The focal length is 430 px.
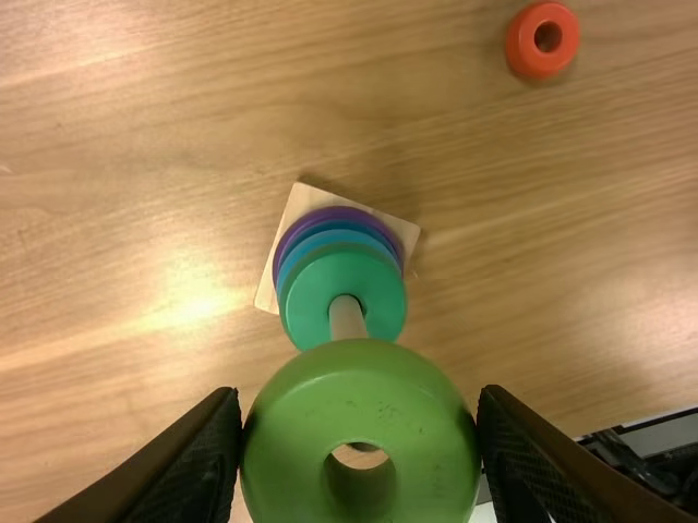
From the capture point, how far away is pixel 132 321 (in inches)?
11.09

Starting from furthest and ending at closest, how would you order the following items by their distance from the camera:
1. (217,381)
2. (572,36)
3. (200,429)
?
(217,381)
(572,36)
(200,429)

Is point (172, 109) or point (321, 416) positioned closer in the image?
point (321, 416)

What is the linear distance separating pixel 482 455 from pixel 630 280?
30.4 centimetres

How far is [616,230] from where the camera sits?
0.983 feet

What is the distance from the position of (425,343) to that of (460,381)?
0.136 ft

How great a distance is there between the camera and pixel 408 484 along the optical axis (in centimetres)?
8.6

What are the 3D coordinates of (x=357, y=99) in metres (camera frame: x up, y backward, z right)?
(0.099, -0.265, 0.003)

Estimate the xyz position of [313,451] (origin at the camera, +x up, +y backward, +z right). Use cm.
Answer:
(-3.9, -8.5, -0.8)

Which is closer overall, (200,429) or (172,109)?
(200,429)

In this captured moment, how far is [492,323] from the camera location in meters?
0.306

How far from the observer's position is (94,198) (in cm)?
26.3

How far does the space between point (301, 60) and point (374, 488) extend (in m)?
0.239

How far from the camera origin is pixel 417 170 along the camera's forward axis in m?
0.278

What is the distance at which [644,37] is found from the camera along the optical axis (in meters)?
0.273

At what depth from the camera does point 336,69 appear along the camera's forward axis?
0.853ft

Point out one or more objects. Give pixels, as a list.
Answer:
- dark green ring (317, 295)
- peg (347, 318)
- light green ring (289, 437)
- light blue ring (340, 238)
- purple ring (347, 213)

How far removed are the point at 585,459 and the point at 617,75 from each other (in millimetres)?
296
